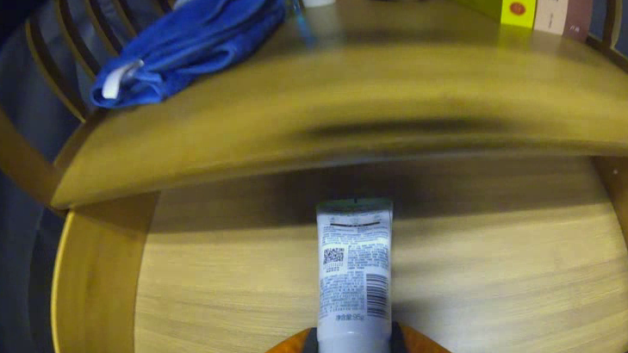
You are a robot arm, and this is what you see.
The countertop seen at x=364, y=102 has a depth from the camera of 137mm.
The range from the camera to the open drawer seen at x=502, y=287 is 148mm.
Seen from the camera, the spot at x=395, y=60 lies at a depth of 161mm.
In camera coordinates, the spot at x=251, y=132 has a depth of 144mm.
Seen from the camera, the spot at x=259, y=306 lies at a depth of 189mm.
The depth of the spot at x=573, y=248 is 145mm.
From where the picture was taken, the spot at x=556, y=269 is about 141mm away.
The spot at x=548, y=291 is at a depth of 134mm.
